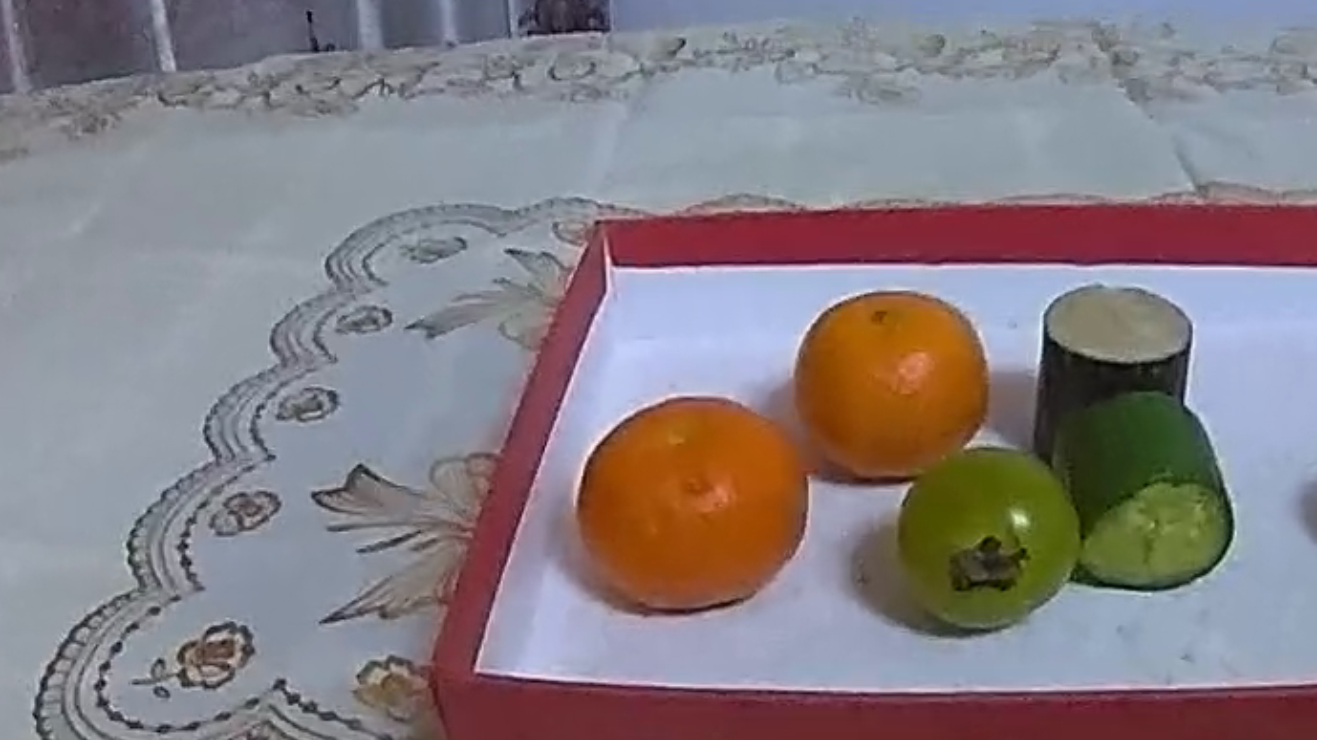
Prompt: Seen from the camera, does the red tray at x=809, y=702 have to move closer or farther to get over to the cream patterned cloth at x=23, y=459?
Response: farther

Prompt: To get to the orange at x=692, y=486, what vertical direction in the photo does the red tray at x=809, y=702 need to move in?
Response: up

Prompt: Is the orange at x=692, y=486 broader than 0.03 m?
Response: Yes

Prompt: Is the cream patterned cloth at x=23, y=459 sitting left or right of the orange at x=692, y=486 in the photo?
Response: left

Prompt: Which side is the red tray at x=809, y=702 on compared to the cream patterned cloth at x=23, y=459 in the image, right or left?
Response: right

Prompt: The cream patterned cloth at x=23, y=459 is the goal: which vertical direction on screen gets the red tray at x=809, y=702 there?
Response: up

